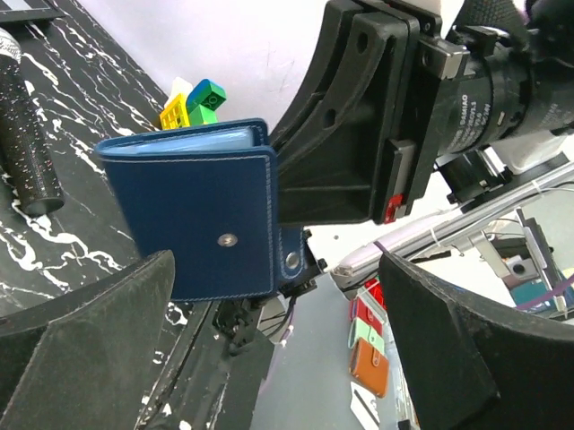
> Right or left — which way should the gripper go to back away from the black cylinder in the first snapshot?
right
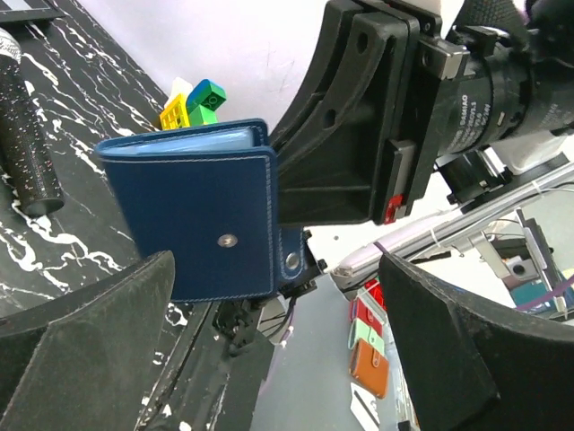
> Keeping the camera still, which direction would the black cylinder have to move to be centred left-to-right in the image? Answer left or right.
right
